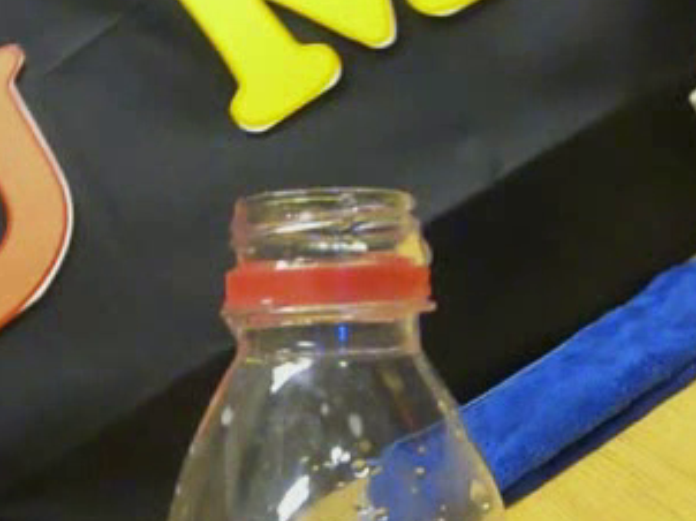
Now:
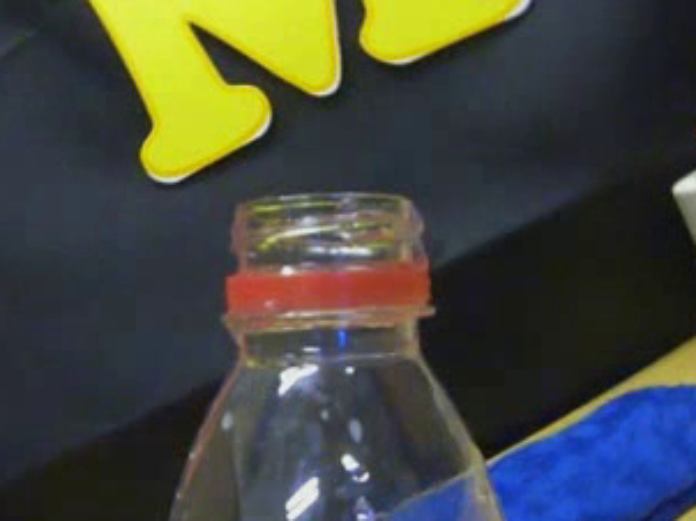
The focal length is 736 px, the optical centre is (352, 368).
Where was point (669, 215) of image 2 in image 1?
[690, 120]
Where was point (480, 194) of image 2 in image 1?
[524, 120]
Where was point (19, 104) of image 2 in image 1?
[114, 80]
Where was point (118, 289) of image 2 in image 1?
[226, 226]
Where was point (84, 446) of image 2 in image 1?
[207, 366]
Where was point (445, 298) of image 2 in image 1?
[510, 209]
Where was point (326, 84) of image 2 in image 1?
[384, 37]
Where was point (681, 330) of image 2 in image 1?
out of view
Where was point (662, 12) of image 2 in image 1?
out of view
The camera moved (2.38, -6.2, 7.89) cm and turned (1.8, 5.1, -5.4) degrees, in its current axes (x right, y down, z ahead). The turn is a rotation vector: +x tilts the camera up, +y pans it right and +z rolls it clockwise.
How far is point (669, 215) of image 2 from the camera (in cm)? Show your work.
Same point in image 1: (690, 120)
Lens distortion: too large to triangulate
Depth by eye ≈ 51.7 cm
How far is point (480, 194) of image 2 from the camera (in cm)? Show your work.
Same point in image 1: (524, 120)
Lens distortion: too large to triangulate
Depth by eye ≈ 50.8 cm
